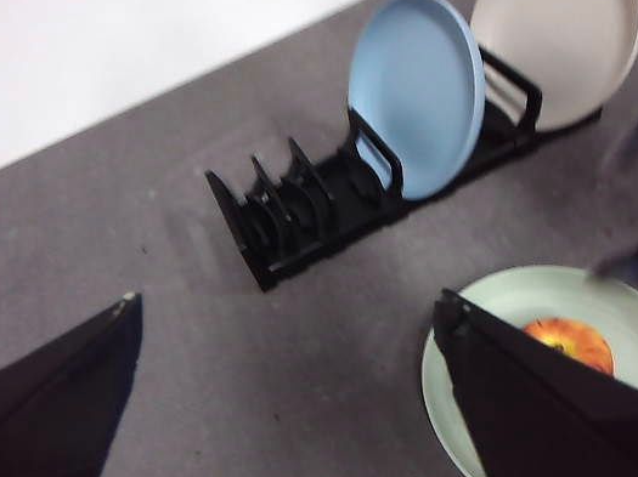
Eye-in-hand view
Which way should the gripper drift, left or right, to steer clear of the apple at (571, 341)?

left

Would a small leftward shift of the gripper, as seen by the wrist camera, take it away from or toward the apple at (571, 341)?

away from

